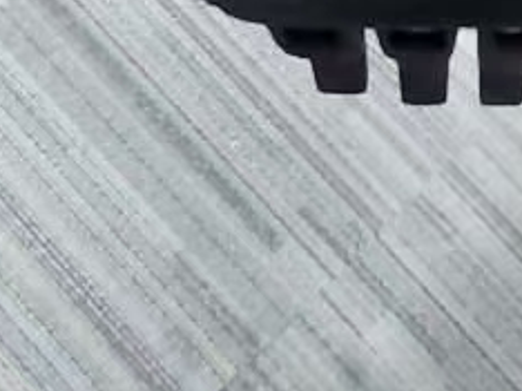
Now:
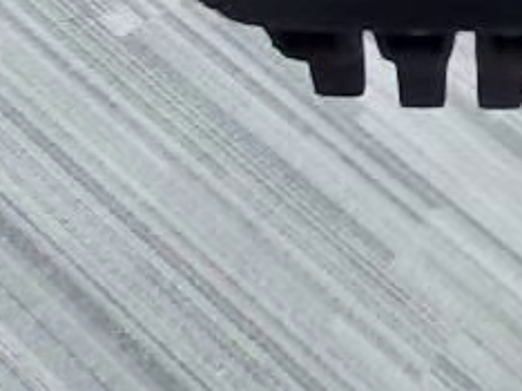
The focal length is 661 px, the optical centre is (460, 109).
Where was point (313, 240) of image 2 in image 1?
hidden
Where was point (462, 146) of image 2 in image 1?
out of view
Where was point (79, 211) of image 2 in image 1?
out of view
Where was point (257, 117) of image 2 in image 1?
out of view
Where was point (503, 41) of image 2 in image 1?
on the gripper
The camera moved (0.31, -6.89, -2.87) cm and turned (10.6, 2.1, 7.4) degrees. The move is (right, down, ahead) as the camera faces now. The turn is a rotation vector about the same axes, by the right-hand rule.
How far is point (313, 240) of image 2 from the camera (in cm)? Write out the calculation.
Match in image 1: hidden, so can't triangulate
Estimated depth: about 67.9 cm
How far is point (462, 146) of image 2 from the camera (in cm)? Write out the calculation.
Match in image 1: out of view, so can't triangulate
Estimated depth: about 79.5 cm
